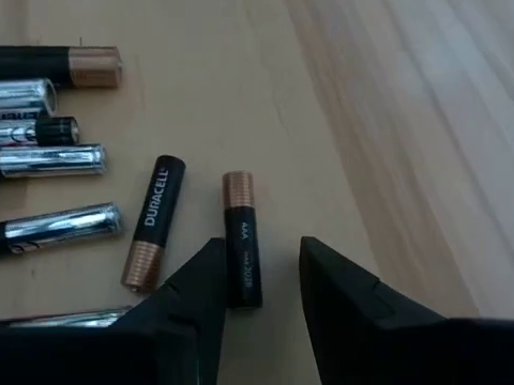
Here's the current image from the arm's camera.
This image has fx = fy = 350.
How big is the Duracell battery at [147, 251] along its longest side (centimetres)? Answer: 4.3
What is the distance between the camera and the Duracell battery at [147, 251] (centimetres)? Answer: 10.2
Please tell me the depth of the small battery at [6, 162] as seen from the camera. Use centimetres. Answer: 10.9
